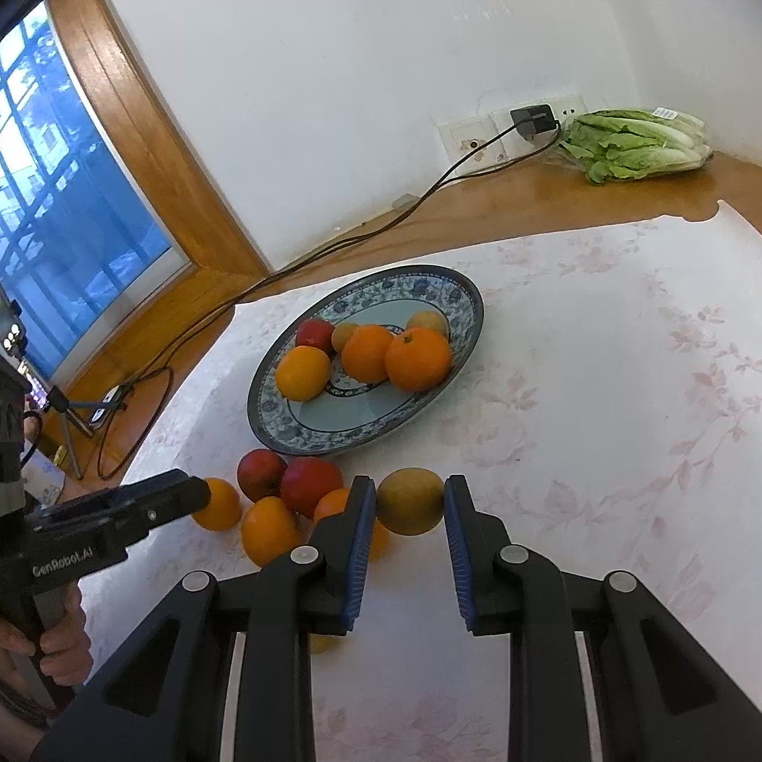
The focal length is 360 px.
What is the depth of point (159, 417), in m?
0.345
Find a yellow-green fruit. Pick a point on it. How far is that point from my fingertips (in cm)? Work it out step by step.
Where the fingertips would meet: pixel (413, 493), depth ≈ 12.9 cm
Yellow-green fruit: pixel (410, 500), depth ≈ 12.0 cm
Forward = object depth - fingertip depth = 12.0 - 12.9 = -0.9 cm
Right of the fingertips ≈ -0.1 cm
Down from the fingertips ≈ 0.0 cm
Total distance = sqrt(forward^2 + right^2 + down^2) = sqrt((-0.9)^2 + (-0.1)^2 + 0.0^2) = 0.9 cm
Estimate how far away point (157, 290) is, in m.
0.538
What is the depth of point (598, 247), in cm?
23.6
